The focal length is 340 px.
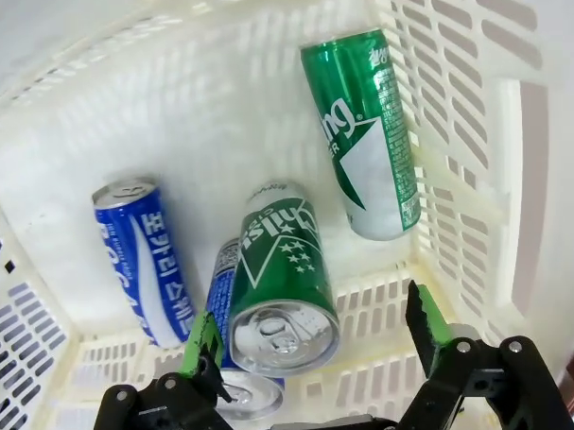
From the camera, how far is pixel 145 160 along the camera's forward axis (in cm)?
23.9

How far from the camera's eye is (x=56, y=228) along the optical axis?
0.857 feet

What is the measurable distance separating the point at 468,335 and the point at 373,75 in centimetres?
14.0

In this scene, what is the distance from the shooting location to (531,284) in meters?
0.108

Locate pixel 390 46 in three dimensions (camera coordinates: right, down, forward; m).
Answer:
(0.065, -0.107, 0.193)

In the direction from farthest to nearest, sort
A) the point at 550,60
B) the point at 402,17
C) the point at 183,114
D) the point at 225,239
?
the point at 225,239 → the point at 183,114 → the point at 402,17 → the point at 550,60

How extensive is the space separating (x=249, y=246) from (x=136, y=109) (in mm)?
132

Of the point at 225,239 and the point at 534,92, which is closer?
the point at 534,92

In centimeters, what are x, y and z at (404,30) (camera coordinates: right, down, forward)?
(6.4, -10.1, 16.2)

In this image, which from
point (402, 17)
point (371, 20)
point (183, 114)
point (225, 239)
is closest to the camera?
point (402, 17)

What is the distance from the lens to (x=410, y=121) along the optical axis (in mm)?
200

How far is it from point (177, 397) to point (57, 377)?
283 millimetres

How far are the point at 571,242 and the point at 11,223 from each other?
395 millimetres

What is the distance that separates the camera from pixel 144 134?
9.07 inches

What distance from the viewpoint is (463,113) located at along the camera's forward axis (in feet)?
0.439

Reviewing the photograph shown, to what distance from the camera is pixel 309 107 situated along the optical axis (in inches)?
8.95

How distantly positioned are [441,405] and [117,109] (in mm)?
253

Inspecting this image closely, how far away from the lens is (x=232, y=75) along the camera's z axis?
215 millimetres

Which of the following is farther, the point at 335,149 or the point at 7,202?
the point at 7,202

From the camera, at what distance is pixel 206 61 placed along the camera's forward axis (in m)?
0.210

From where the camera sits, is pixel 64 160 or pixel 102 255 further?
pixel 102 255

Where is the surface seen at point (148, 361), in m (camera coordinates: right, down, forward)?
(-0.122, 0.129, 0.267)

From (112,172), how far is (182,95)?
83 millimetres
